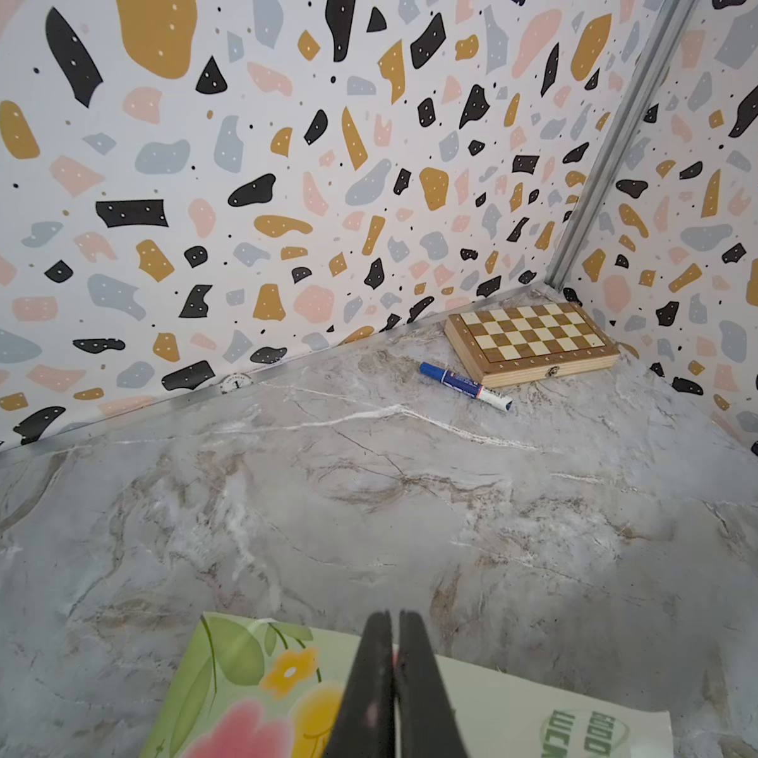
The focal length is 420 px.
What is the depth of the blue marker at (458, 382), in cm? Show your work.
Physical size ≈ 12.8 cm
Opposite edges: (420, 366), (509, 405)
Apparent size = √((509 - 420)² + (405 - 366)²) = 97 px
Depth = focal length × physical size / apparent size = 420 × 12.8 / 97 = 55.4 cm
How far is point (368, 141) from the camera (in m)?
0.454
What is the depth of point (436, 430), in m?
0.527
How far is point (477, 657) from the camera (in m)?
0.375
